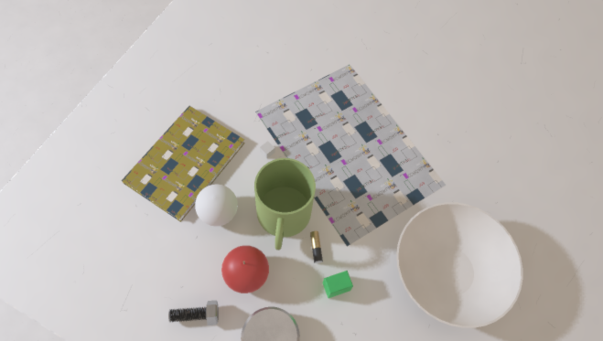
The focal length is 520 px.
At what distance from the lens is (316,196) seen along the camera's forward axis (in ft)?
2.919

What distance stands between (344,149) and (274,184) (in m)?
0.146

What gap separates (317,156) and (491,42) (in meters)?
0.445

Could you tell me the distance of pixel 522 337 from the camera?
806mm

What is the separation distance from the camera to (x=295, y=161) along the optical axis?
79.4 centimetres

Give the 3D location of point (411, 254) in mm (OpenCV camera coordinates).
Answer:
(175, 134, 837)

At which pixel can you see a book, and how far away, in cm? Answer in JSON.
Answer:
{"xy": [183, 163], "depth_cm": 88.9}

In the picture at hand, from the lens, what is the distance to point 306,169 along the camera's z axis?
79.3 centimetres

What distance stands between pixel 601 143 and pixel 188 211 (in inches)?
29.72

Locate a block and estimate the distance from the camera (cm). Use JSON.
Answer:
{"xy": [338, 284], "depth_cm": 79.2}

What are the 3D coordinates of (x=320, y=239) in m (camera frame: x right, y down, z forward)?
(0.031, 0.112, 0.859)

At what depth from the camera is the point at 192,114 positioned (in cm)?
92.9

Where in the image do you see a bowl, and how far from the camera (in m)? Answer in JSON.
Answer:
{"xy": [459, 265], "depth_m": 0.846}

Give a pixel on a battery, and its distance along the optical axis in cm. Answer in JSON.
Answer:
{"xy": [316, 247], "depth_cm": 83.8}

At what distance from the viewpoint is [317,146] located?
3.049 feet

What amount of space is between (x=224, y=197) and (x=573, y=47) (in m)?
0.770

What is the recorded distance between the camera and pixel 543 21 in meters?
1.076

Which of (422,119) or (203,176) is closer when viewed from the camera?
(203,176)

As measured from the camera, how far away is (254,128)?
0.940 metres

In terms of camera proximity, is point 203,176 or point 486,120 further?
point 486,120
